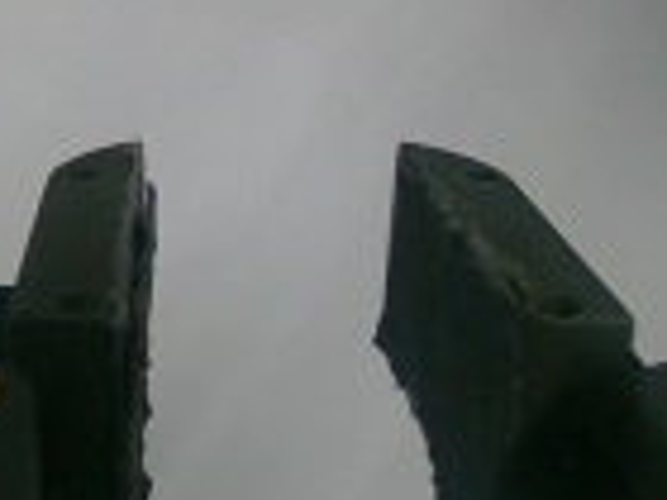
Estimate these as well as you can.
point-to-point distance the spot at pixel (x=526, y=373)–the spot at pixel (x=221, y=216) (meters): 0.15
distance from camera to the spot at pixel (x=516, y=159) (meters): 0.24
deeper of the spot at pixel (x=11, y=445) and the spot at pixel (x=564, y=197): spot at pixel (x=564, y=197)
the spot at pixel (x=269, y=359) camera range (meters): 0.20
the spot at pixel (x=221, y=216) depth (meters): 0.21
